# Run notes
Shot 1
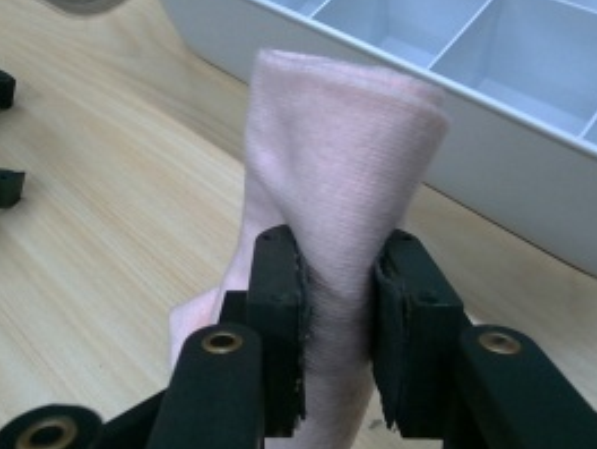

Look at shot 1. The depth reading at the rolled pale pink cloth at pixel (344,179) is 0.08 m.
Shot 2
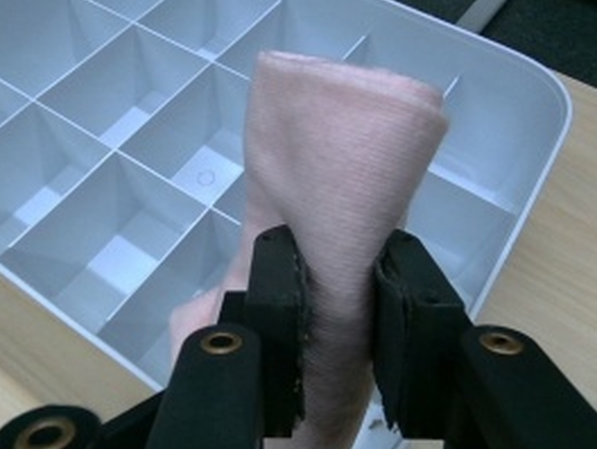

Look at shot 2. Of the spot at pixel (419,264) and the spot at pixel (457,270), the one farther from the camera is the spot at pixel (457,270).
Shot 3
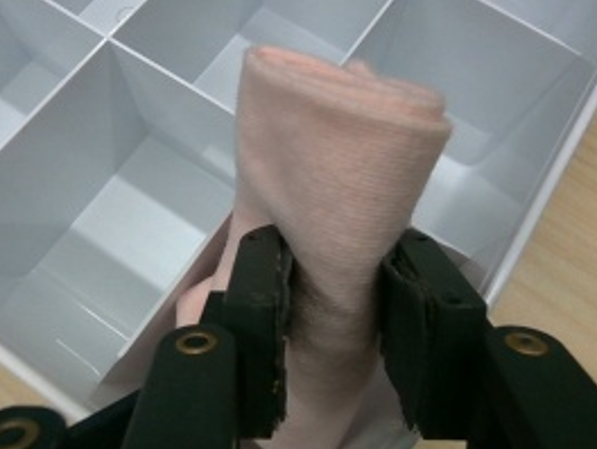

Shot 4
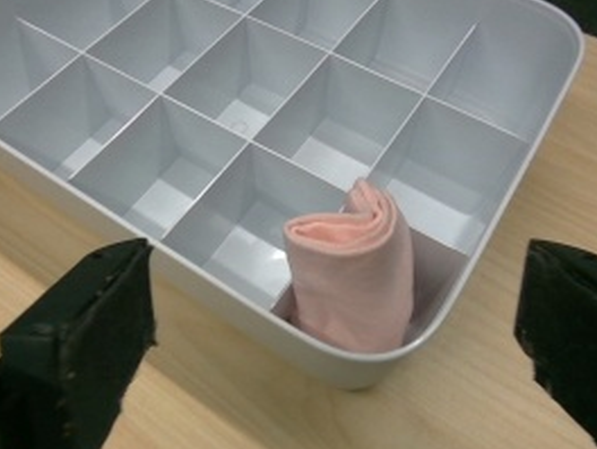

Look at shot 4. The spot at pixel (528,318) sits 0.09 m from the camera.
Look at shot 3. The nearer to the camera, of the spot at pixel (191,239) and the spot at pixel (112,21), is the spot at pixel (191,239).
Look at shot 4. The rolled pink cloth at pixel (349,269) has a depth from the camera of 0.19 m.
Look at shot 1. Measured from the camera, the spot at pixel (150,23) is 0.33 m away.
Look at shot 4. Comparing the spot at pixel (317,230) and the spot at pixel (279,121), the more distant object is the spot at pixel (279,121).
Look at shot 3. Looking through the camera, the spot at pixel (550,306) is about 0.19 m away.
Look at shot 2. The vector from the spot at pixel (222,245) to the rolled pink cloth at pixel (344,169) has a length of 0.18 m.
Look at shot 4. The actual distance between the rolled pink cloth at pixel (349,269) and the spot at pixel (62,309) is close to 0.13 m.
